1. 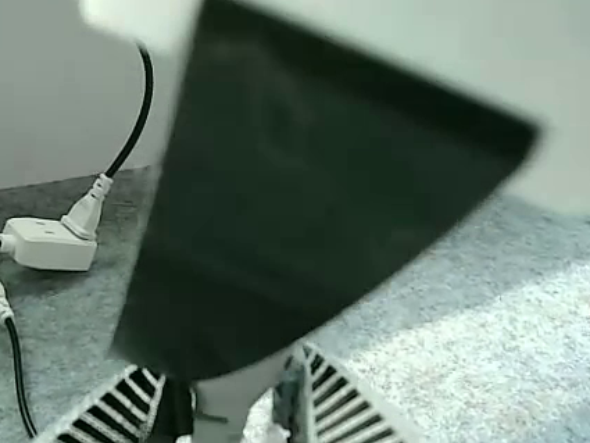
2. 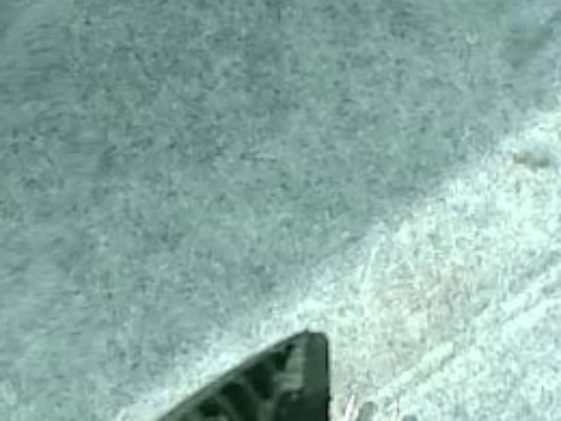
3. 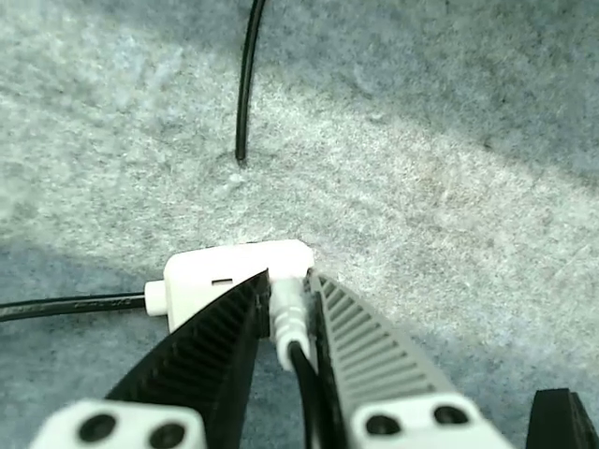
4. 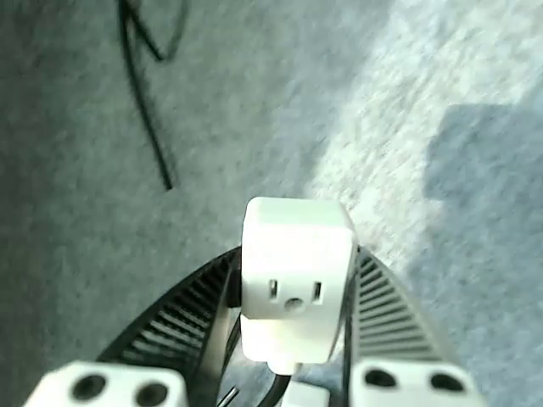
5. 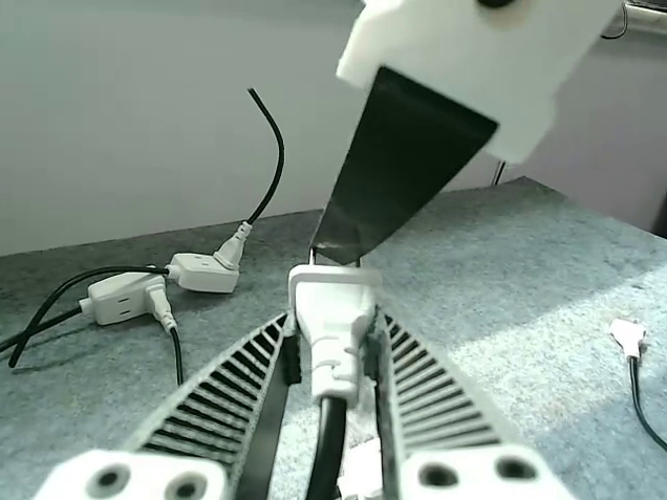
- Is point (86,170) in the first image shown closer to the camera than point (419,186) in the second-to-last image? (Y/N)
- N.
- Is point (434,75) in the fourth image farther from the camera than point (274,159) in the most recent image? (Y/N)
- N.
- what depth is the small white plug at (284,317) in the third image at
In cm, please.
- Around 11.9 cm.
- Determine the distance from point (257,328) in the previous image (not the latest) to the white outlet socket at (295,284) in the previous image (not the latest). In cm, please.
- Around 2.2 cm.
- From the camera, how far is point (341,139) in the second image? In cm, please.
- Around 29.9 cm.
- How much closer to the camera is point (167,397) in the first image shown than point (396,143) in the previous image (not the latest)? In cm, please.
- 10.0 cm.
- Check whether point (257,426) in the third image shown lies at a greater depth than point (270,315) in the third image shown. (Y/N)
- Y.
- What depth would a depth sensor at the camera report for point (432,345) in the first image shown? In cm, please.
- Around 36.0 cm.
